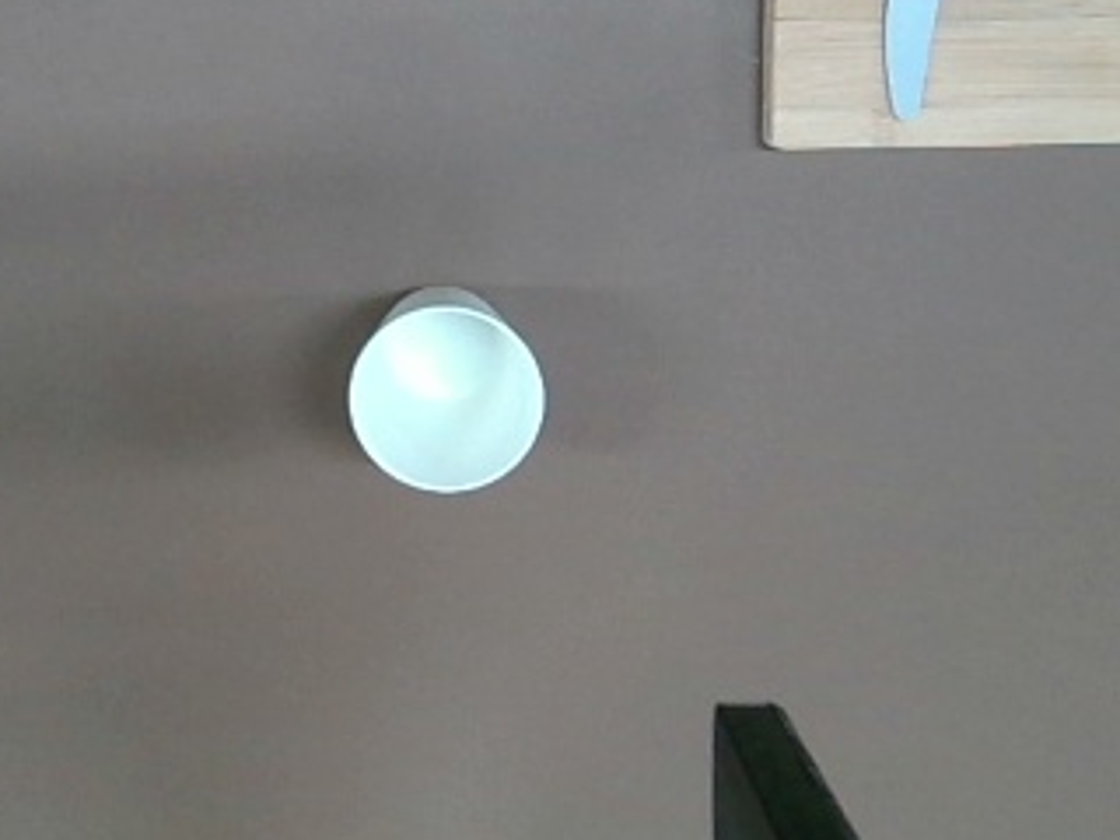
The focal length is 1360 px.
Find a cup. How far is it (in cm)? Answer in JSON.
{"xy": [446, 386], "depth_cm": 56.5}
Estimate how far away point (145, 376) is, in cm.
61.5
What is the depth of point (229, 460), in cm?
62.1
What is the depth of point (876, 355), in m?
0.611
